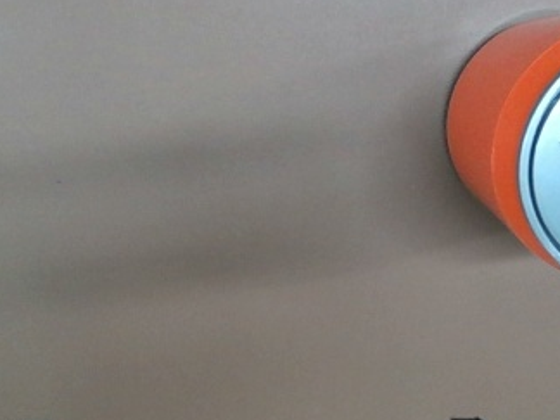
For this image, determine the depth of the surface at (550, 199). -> 40.8 centimeters
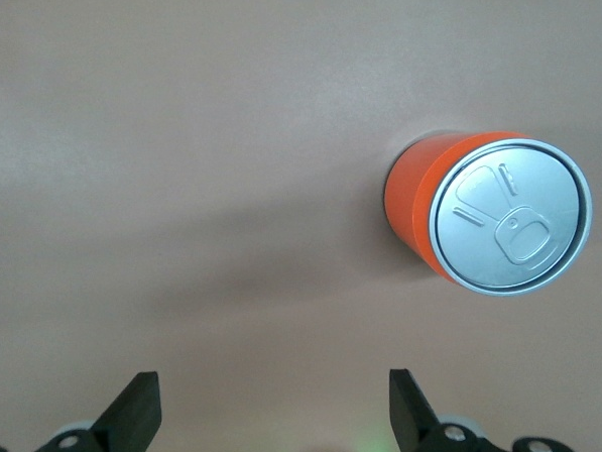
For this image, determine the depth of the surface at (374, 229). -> 61.2 centimeters
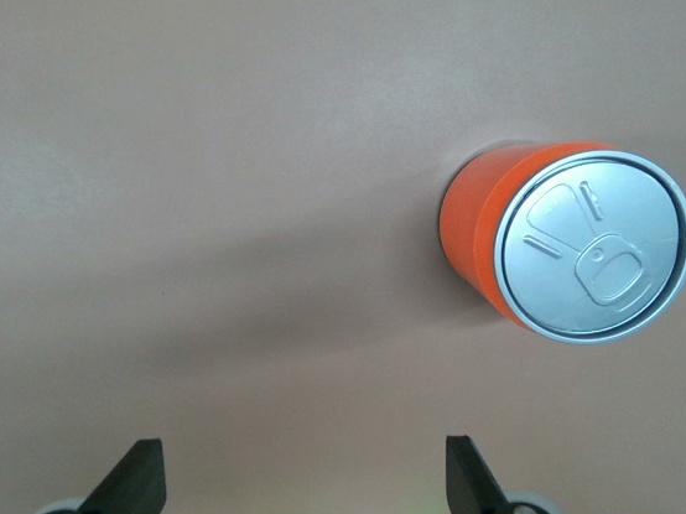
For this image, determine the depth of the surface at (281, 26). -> 55.6 centimeters
